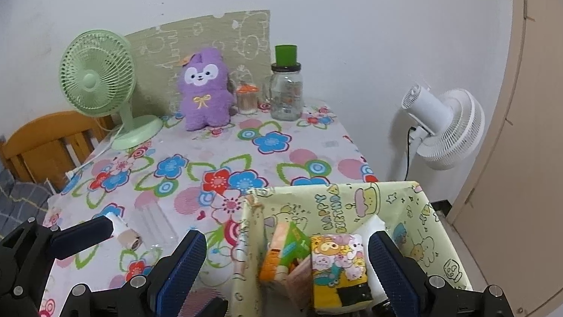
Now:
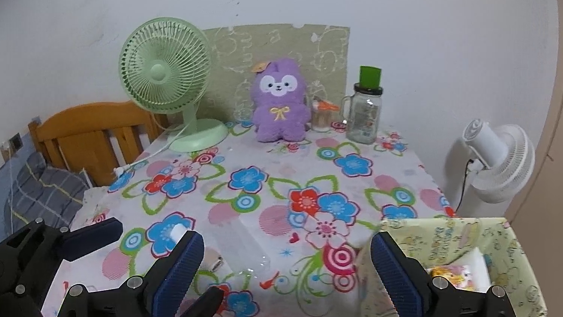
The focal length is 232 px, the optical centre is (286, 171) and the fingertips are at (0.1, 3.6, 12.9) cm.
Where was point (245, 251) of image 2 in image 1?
[158, 230]
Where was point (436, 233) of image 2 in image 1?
[317, 200]
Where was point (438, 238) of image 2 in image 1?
[322, 206]
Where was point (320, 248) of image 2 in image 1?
[222, 223]
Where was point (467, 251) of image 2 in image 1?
[367, 220]
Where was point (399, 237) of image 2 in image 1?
[275, 207]
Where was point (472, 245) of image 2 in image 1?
[374, 212]
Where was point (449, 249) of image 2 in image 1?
[346, 218]
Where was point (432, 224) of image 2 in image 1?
[309, 191]
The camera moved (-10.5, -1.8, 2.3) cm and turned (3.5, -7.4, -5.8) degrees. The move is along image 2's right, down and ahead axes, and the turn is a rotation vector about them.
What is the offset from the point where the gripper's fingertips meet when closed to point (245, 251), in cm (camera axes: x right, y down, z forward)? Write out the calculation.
In image 1: (158, 230)
Lens distortion: too large to triangulate
Depth by eye ~ 30.1 cm
Right of the camera ~ -5.6 cm
Down from the camera ~ 10.9 cm
Offset = (right, down, depth) - fingertips = (-5.6, 10.9, 30.1) - (0.1, 3.6, 12.9) = (-5.7, 7.3, 17.2) cm
Between the fingers? no
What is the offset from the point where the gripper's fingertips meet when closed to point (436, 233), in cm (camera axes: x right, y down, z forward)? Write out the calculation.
In image 1: (317, 200)
Lens distortion: too large to triangulate
Depth by eye ~ 20.8 cm
Right of the camera ~ 16.4 cm
Down from the camera ~ 6.7 cm
Offset = (right, down, depth) - fingertips = (16.4, 6.7, 20.8) - (0.1, 3.6, 12.9) = (16.3, 3.1, 7.9) cm
Between the fingers? no
